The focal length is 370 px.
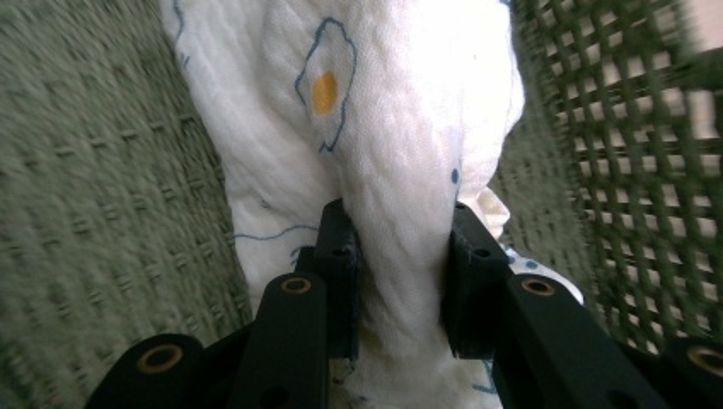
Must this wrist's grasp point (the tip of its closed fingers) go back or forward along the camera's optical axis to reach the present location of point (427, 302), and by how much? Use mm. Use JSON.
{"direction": "back", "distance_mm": 24}

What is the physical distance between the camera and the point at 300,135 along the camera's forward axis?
0.10m

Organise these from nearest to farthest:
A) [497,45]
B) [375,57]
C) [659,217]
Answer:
1. [375,57]
2. [497,45]
3. [659,217]

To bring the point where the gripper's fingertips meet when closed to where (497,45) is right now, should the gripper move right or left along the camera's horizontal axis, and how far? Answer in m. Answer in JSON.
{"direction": "right", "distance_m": 0.027}

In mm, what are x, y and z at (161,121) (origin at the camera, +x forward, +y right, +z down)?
(141, -77, -32)

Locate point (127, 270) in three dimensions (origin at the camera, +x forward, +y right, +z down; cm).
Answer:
(13.9, -8.9, 2.5)

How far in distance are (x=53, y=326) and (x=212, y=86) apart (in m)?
0.11

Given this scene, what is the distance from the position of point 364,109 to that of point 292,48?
0.089ft

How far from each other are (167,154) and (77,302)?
2.48 inches

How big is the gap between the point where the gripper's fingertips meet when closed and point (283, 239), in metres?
0.03

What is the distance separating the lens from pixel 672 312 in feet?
0.56

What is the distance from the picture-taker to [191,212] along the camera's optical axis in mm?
146

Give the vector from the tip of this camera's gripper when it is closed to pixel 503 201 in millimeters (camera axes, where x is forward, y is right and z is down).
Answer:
(74, 62, -9)

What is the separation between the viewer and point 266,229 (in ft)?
0.38

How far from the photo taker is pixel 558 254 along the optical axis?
7.82 inches

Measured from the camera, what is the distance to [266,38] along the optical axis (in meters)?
0.09

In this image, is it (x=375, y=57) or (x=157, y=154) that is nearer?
(x=375, y=57)

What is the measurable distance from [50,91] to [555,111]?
0.722ft

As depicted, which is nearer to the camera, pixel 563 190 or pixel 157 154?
pixel 157 154

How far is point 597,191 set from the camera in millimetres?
188

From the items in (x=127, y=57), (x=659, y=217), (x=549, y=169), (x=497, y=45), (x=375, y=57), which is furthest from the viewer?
(x=549, y=169)

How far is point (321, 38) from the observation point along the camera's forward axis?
86 millimetres

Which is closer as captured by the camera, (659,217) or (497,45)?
(497,45)

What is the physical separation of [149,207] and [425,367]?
0.12m

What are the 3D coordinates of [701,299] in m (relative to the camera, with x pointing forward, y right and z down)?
(0.157, 0.145, 0.040)

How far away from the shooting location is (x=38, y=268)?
130mm
